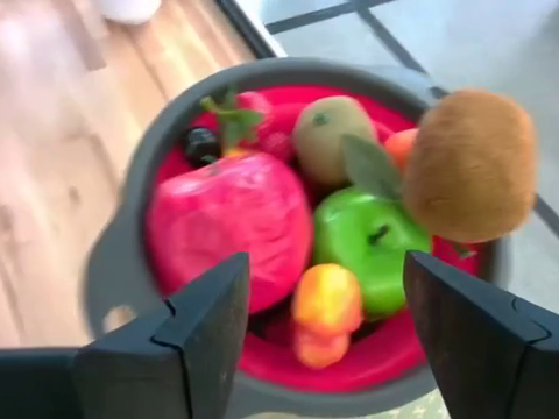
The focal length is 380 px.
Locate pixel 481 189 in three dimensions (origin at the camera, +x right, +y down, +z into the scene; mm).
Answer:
(87, -9, 158)

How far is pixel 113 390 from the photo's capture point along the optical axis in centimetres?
4.3

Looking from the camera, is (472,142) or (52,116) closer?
(472,142)

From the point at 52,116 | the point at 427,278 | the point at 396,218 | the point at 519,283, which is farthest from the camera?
the point at 519,283

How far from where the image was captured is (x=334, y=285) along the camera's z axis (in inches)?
6.71

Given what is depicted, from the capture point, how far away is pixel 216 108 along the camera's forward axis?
21.1cm

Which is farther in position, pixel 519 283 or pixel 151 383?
pixel 519 283

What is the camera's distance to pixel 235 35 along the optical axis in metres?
0.548

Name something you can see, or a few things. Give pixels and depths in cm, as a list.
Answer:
- small orange fruit (325,305): 16.8 cm
- red apple (230,227): 15.5 cm
- brown kiwi (471,165): 16.1 cm
- green apple (369,239): 19.8 cm
- grey-rimmed red bowl (139,222): 18.2 cm

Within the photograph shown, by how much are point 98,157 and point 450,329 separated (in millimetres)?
441

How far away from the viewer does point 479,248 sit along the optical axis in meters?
0.200

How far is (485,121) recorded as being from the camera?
0.165m

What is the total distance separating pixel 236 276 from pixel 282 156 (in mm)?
146

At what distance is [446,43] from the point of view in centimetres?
186.7

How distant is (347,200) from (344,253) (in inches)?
1.17

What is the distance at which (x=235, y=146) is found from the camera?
0.711 feet

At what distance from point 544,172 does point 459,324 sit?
1856mm

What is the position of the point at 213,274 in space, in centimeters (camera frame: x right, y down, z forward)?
(-1.5, 1.5, 9.0)
